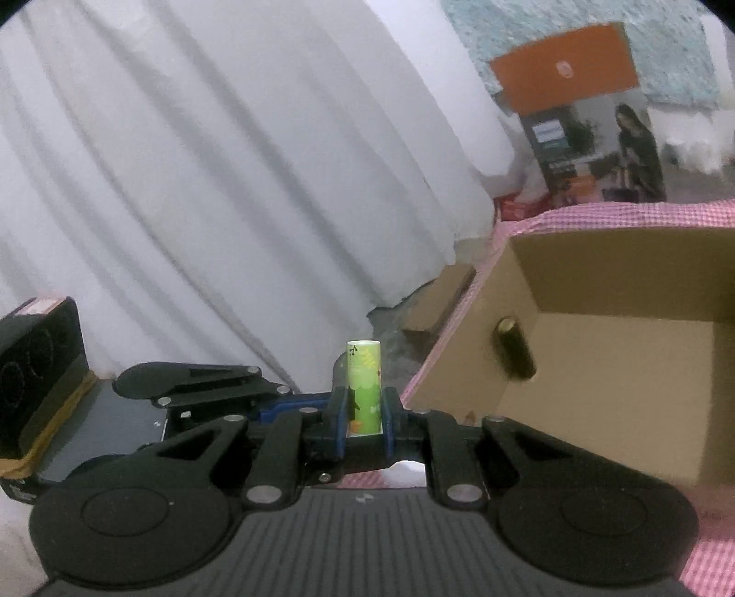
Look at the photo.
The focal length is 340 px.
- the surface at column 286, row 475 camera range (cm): 6.1
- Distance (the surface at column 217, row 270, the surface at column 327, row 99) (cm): 75.3
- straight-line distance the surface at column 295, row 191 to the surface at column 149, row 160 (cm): 52.2
